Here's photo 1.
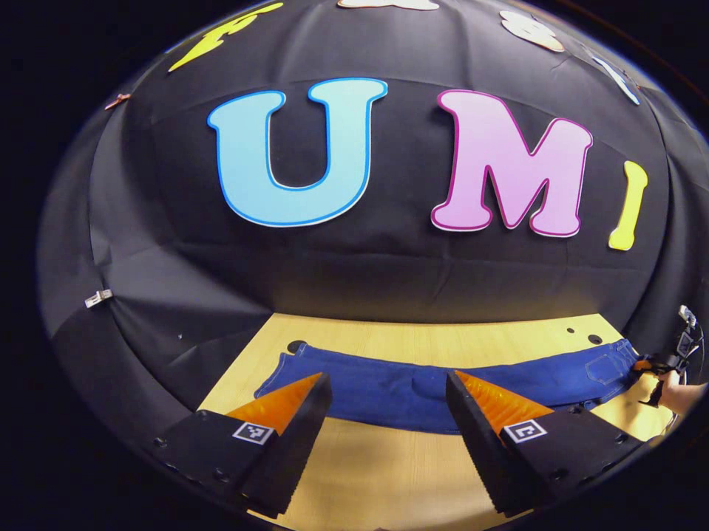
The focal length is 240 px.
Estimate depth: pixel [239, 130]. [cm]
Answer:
34.4
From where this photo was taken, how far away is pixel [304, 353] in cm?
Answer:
54.6
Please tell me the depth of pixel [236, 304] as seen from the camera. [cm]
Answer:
64.4
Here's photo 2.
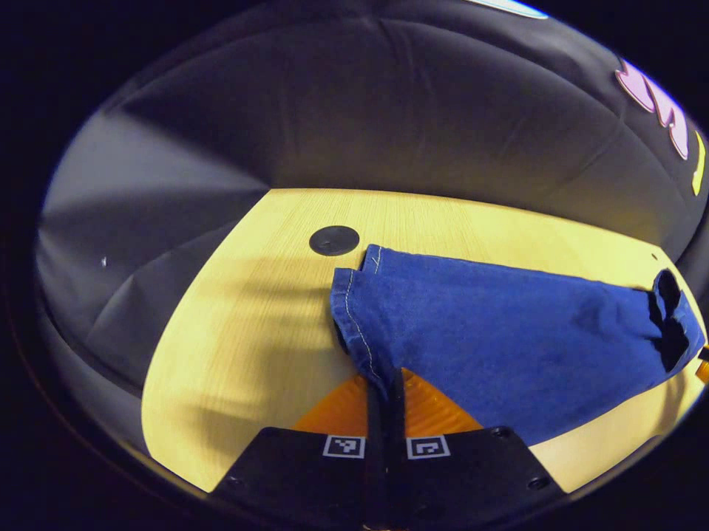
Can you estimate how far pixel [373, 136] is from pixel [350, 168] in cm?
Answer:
6.3
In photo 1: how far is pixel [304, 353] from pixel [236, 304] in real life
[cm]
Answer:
27.7
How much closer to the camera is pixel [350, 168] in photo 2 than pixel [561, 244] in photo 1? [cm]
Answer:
8.4
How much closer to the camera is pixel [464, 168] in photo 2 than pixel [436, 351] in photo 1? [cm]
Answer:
27.2
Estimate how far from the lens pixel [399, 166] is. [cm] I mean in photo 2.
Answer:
28.0
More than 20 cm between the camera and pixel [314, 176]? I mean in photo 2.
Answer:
Yes.
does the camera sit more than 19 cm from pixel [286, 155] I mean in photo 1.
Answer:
Yes.
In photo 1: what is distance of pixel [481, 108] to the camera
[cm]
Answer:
26.9
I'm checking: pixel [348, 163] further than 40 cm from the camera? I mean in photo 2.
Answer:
No.
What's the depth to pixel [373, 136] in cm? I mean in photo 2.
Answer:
24.2
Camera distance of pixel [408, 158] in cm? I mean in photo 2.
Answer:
26.5
